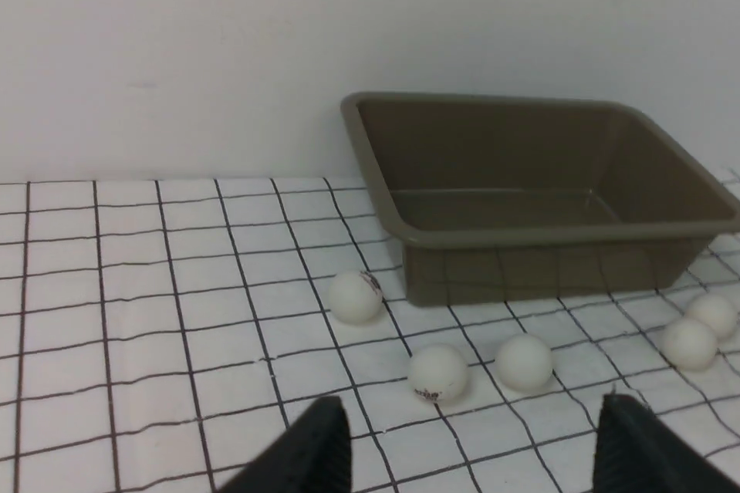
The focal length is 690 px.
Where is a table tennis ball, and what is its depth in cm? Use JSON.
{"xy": [352, 294], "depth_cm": 49.5}
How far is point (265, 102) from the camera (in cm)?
60.4
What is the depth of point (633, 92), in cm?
72.7
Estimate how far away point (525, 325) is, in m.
0.545
